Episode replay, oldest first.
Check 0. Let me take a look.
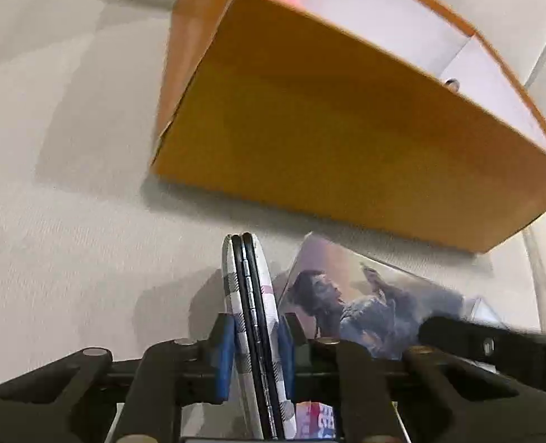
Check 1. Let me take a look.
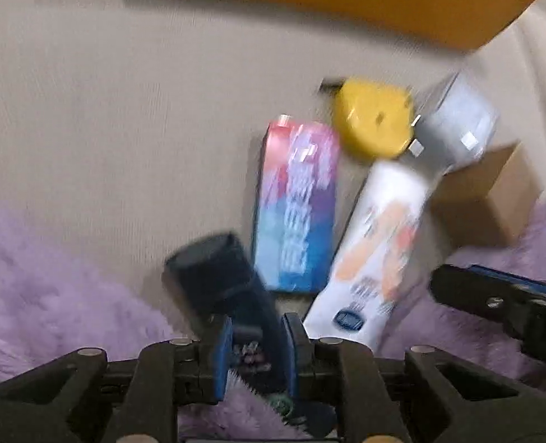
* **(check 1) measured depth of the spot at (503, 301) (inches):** 7.0
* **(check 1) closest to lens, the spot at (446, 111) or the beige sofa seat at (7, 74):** beige sofa seat at (7, 74)
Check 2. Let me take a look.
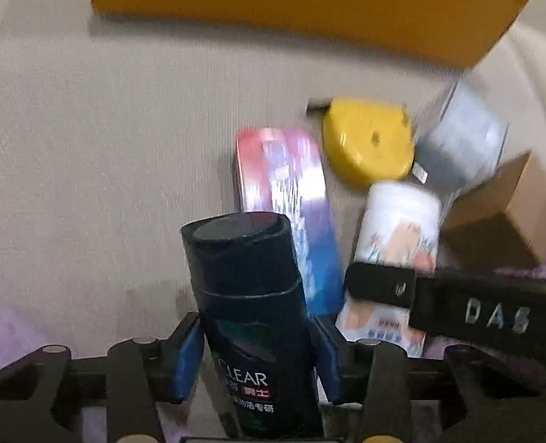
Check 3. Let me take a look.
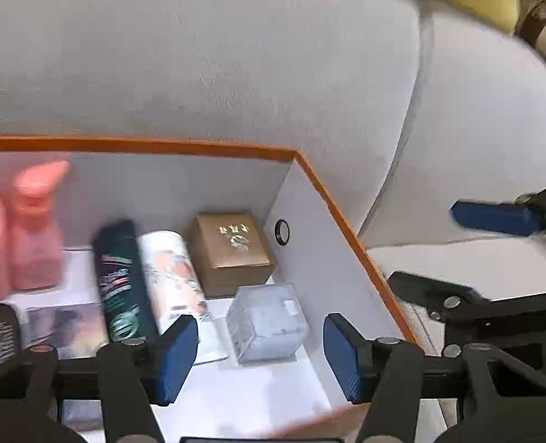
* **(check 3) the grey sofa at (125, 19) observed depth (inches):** 10.5
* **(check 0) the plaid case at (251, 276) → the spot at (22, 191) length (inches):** 5.1
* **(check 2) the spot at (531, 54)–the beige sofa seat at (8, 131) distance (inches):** 20.9
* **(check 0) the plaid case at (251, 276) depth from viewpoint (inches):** 6.0
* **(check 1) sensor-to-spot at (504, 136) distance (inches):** 12.9
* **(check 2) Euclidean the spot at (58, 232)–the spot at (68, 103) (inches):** 2.9
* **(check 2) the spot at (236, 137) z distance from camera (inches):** 8.2
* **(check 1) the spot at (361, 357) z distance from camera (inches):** 3.7
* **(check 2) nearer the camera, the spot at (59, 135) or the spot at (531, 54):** spot at (59, 135)
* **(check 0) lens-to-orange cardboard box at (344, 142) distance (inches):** 8.3
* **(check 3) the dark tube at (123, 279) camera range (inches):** 11.6
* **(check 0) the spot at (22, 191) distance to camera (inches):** 7.3
